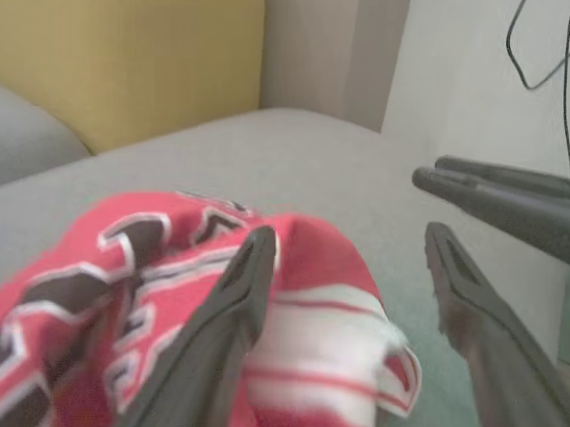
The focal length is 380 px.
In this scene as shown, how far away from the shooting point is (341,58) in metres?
0.68

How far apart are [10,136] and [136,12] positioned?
0.821 feet

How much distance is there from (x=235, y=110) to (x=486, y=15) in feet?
1.66

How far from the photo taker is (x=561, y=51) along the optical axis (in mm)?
599

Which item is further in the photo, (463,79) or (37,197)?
(463,79)

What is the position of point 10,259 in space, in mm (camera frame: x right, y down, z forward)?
(-207, 35, 320)

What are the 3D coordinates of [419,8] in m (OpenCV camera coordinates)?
(0.268, -0.416, 0.721)

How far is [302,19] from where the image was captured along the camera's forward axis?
69.7 cm

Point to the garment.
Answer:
[83, 312]

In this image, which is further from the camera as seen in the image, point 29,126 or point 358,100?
point 358,100

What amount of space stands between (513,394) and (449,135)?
817 millimetres

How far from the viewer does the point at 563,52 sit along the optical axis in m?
0.60

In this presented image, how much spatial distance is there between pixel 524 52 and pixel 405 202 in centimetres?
45.1

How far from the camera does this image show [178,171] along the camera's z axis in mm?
468

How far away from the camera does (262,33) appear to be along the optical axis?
0.71 meters

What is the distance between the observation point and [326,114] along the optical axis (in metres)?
0.74

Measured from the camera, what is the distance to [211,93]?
659 mm
